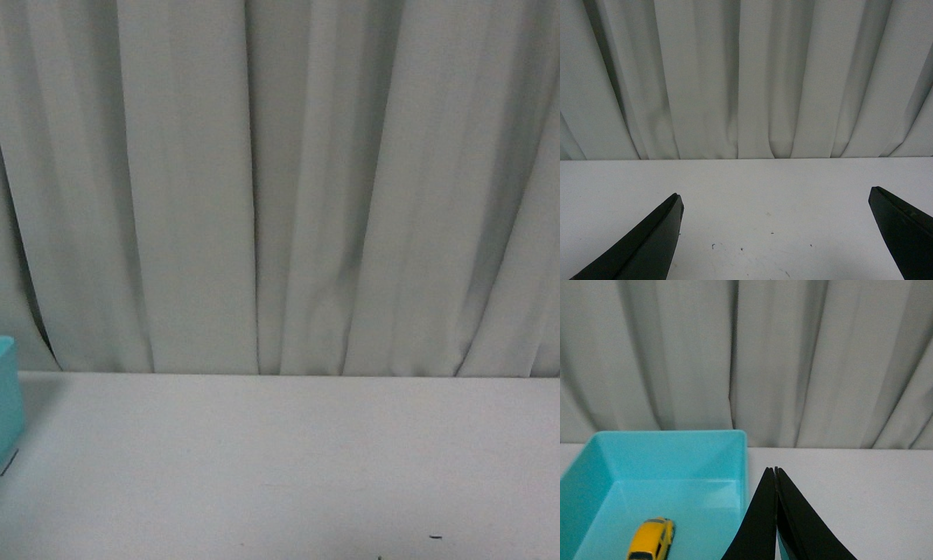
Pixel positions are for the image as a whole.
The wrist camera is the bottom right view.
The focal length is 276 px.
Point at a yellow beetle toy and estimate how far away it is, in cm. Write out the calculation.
Pixel: (650, 547)
Edge pixels: (631, 541), (668, 553)
Size in the image = sqrt((668 - 631)^2 + (553 - 541)^2) = 39 px
Physical size: about 4.9 cm
Depth = focal length * physical size / size in the image = 276 * 4.9 / 39 = 34.7 cm
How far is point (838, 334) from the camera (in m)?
0.405
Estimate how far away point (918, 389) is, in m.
0.465
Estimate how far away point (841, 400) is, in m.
0.476
